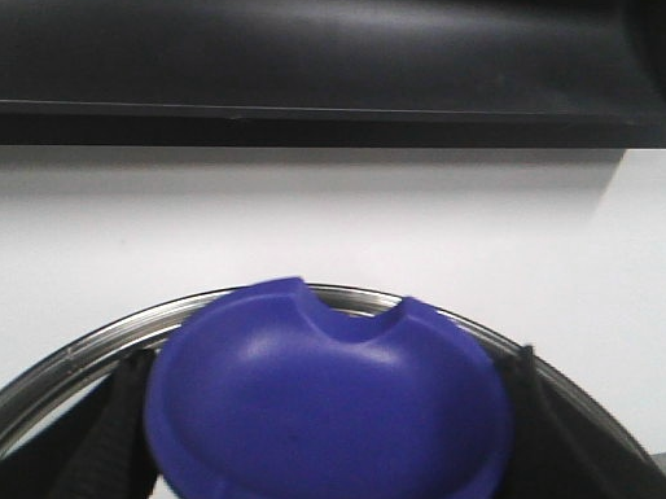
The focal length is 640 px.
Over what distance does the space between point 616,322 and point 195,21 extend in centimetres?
41.1

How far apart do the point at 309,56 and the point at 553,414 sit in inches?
11.39

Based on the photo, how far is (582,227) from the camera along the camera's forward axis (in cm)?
49.7

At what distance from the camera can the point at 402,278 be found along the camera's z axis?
18.29 inches

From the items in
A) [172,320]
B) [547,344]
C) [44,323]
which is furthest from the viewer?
[547,344]

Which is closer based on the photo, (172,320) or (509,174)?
(172,320)

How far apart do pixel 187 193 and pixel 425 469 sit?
12.68 inches

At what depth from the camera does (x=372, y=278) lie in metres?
0.457

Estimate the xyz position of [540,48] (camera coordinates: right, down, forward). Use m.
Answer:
(0.130, -0.126, 0.396)

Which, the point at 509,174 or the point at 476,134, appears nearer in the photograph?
the point at 476,134

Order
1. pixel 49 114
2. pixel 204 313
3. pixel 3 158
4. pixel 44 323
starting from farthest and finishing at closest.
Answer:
pixel 44 323 → pixel 3 158 → pixel 49 114 → pixel 204 313

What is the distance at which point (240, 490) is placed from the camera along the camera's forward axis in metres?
0.090

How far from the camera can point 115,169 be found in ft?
1.248

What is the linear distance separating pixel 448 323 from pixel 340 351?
2.0cm

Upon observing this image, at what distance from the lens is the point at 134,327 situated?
0.547 feet

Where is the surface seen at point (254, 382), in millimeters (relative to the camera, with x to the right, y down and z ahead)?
(-13, 23, 111)

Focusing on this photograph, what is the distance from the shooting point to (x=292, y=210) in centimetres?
42.3

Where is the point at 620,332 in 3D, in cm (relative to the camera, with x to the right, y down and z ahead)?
(24.0, 6.9, 54.3)

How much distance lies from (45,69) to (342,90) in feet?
0.497

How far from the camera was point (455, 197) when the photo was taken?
0.457 metres

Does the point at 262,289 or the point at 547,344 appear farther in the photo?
the point at 547,344

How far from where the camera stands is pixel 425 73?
0.370m

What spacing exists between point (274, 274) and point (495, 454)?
33.8 cm
